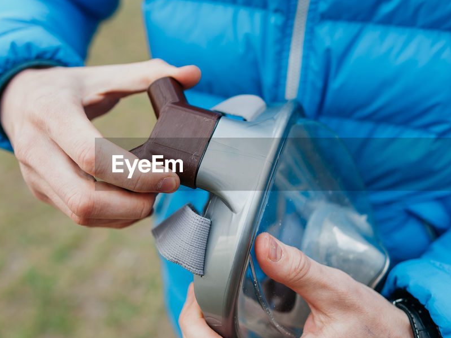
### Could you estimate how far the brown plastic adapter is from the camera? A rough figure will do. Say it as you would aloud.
Three hundred twenty-two millimetres.

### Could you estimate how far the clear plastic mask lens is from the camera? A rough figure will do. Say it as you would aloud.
Three hundred ninety-six millimetres.

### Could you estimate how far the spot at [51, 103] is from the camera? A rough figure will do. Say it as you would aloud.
Three hundred forty-seven millimetres.

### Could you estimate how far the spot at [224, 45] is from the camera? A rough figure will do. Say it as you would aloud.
Four hundred eleven millimetres.

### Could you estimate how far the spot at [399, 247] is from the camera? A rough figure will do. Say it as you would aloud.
Four hundred fifty-three millimetres.

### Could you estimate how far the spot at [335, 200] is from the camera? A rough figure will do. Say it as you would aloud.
Four hundred twenty-three millimetres.

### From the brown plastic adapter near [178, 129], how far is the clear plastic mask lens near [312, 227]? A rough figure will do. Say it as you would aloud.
One hundred forty-four millimetres.

